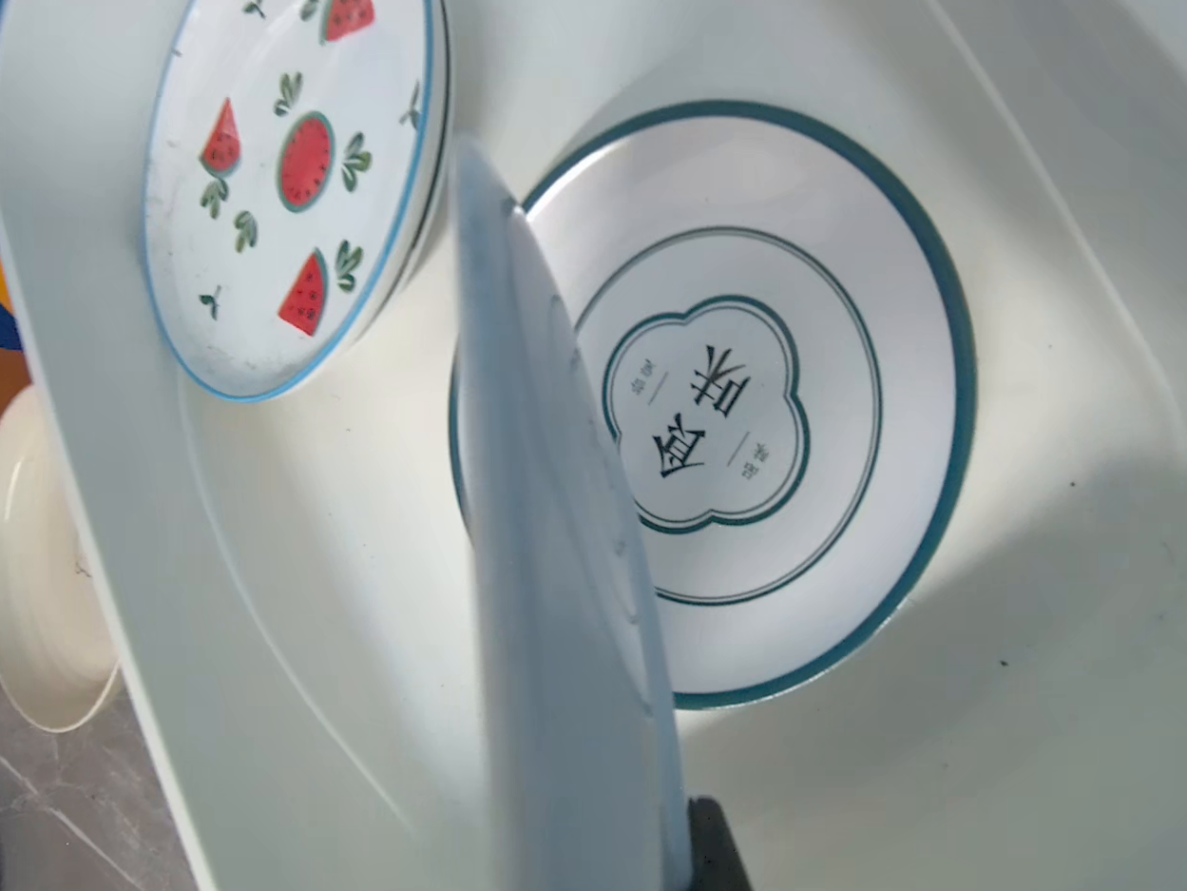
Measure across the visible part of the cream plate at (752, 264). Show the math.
Physical size ≈ 17.5 cm
Edges: (697, 103), (864, 639)
Size in the image = √((864 - 697)² + (639 - 103)²) = 561 px
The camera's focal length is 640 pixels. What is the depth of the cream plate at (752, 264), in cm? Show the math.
Distance from the camera = focal length × physical size / size in the image = 640 × 17.5 / 561 = 20.0 cm
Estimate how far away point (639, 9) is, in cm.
23.3
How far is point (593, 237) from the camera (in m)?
0.230
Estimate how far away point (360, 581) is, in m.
0.292
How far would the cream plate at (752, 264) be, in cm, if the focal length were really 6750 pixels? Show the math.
Distance from the camera = focal length × physical size / size in the image = 6750 × 17.5 / 561 = 210.6 cm
